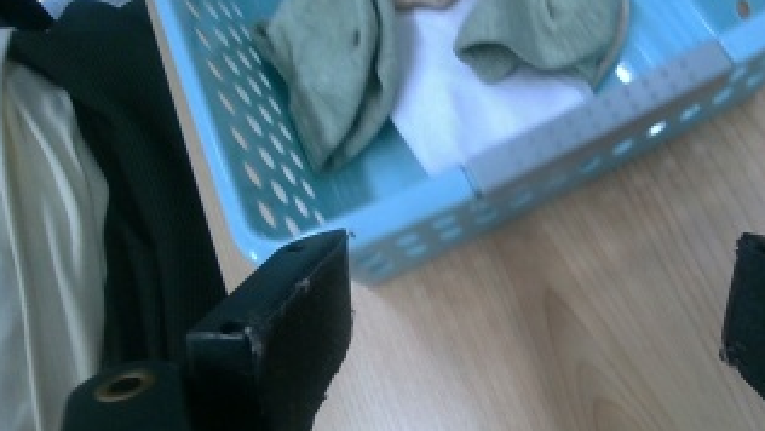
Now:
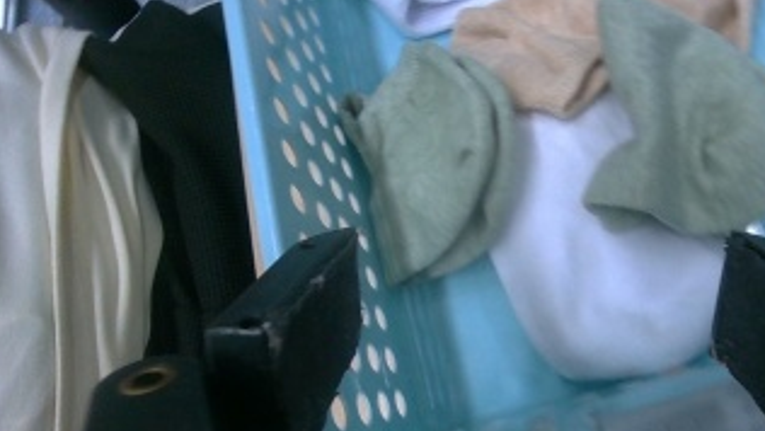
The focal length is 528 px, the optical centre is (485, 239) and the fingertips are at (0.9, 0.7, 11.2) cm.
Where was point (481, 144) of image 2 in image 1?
[367, 21]
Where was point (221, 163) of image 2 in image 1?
[155, 119]
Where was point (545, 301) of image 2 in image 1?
[442, 145]
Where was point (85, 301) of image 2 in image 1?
[39, 238]
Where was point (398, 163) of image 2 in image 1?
[307, 66]
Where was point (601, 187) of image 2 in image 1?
[465, 33]
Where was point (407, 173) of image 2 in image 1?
[315, 71]
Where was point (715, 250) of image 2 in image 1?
[575, 88]
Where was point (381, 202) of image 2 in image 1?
[298, 102]
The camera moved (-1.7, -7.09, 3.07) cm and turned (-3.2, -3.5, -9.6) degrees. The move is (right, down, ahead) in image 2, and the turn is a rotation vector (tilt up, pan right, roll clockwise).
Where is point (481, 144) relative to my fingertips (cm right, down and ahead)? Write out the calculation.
In image 1: (367, 21)
Lens distortion: small
With the camera's turn undone = (367, 21) rotated by (3.2, 3.5, 9.6) degrees = (439, -26)
Parallax in y = -26 - 144 = -170 px
Pixels from centre = -26 - 239 = -265 px
Depth = (focal length × move down - pixels from centre × move ahead) / parallax = (528 × (-7.09) - (-265) × 3.07) / (-170) = (-3743.52 - (-813.55)) / (-170) = -2929.97 / (-170) = 17.2 cm
Right of the camera = (x - centre x) × depth / focal length = (481 - 485) × 17.2 / 528 = -0.1 cm
Down from the camera = (y - centre y) × depth / focal length = (144 - 239) × 17.2 / 528 = -3.1 cm
Offset = (right, down, depth) - fingertips = (-0.1, -3.1, 17.2) - (0.9, 0.7, 11.2) = (-1.0, -3.8, 6.0) cm
Would closing now pinch that exact spot? no
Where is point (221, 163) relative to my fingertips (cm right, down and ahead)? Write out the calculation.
In image 1: (155, 119)
Lens distortion: small
With the camera's turn undone = (155, 119) rotated by (3.2, 3.5, 9.6) degrees = (219, 42)
Parallax in y = 42 - 163 = -121 px
Pixels from centre = 42 - 239 = -197 px
Depth = (focal length × move down - pixels from centre × move ahead) / parallax = (528 × (-7.09) - (-197) × 3.07) / (-121) = (-3743.52 - (-604.79)) / (-121) = -3138.73 / (-121) = 25.9 cm
Right of the camera = (x - centre x) × depth / focal length = (221 - 485) × 25.9 / 528 = -12.9 cm
Down from the camera = (y - centre y) × depth / focal length = (163 - 239) × 25.9 / 528 = -3.7 cm
Offset = (right, down, depth) - fingertips = (-12.9, -3.7, 25.9) - (0.9, 0.7, 11.2) = (-13.8, -4.4, 14.7) cm
Would closing now pinch that exact spot? no
